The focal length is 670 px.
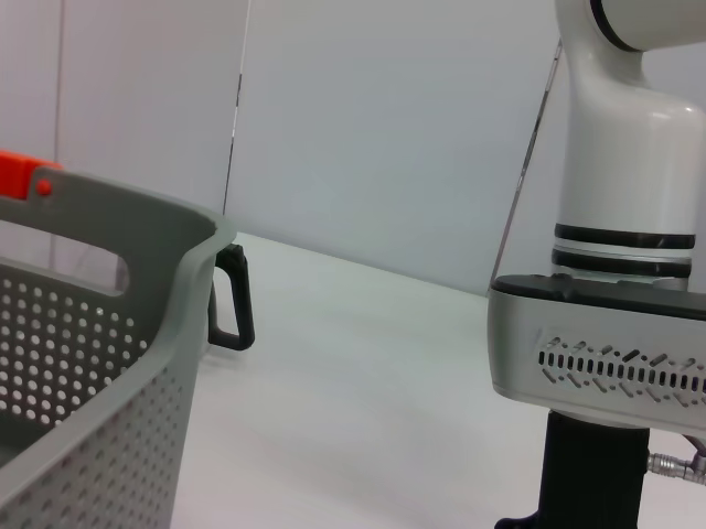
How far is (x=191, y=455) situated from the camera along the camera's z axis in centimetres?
46.5

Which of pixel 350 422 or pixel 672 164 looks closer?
pixel 672 164

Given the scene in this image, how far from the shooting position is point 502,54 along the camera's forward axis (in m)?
0.808

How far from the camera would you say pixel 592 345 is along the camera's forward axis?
27.7 centimetres

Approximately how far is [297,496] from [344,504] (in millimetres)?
32

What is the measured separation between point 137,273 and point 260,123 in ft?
1.815

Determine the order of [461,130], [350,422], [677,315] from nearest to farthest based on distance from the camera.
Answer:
[677,315] → [350,422] → [461,130]

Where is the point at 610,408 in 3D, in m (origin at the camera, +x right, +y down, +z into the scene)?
(0.109, 0.058, 0.279)

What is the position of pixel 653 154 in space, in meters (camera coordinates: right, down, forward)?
(0.136, -0.050, 0.299)

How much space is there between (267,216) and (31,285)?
0.547 meters

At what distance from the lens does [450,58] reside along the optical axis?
81.9 cm

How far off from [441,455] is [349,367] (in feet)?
0.449

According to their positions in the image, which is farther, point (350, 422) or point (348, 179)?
point (348, 179)

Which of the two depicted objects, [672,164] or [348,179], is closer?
[672,164]

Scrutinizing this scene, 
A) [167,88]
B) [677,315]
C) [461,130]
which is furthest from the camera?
[461,130]

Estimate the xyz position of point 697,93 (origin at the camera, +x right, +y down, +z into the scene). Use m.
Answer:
(0.405, -0.203, 0.782)

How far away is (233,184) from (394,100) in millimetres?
246

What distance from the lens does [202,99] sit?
78.5cm

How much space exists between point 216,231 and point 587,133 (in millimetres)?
178

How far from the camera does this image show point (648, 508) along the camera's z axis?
523 millimetres

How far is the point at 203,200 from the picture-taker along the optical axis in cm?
85.7

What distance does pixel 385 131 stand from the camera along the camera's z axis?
0.860 metres

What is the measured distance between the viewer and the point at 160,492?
12.92 inches
